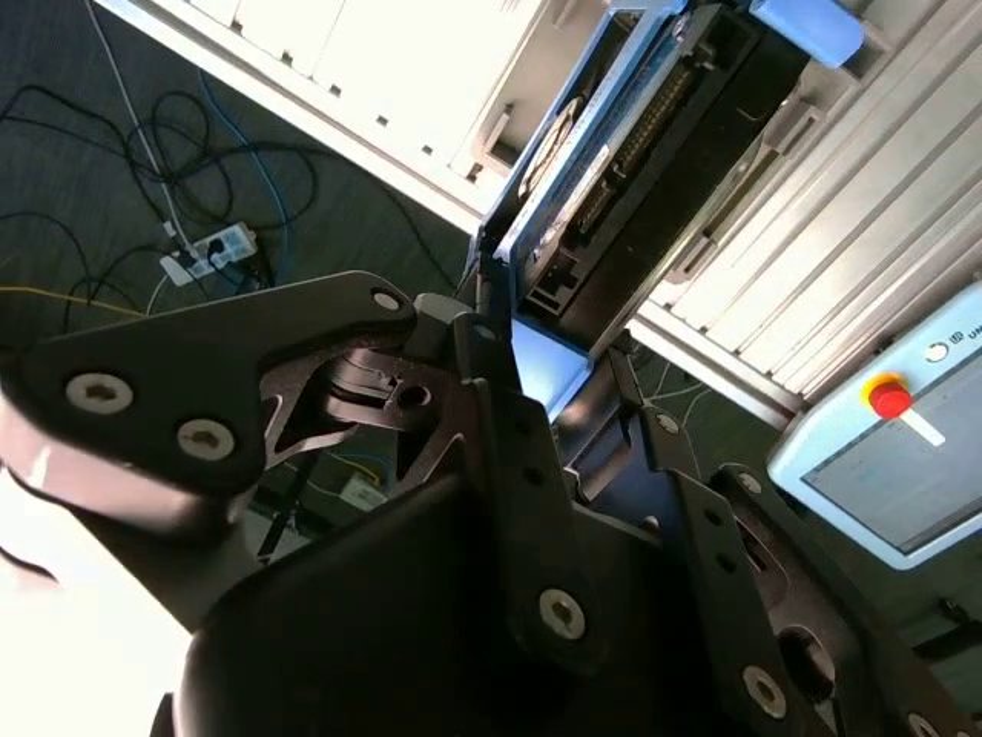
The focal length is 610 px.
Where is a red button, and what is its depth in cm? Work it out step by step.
Position in the image: (892, 399)
Edges: (876, 413), (903, 386)
Size in pixels = √((903 − 876)² + (413 − 386)²) = 38 px
True size ≈ 2.9 cm
Depth = focal length × true size ÷ size in pixels = 610 × 2.9 ÷ 38 = 46.6 cm
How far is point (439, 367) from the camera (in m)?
0.110
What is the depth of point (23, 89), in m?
1.233
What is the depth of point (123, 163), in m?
1.297
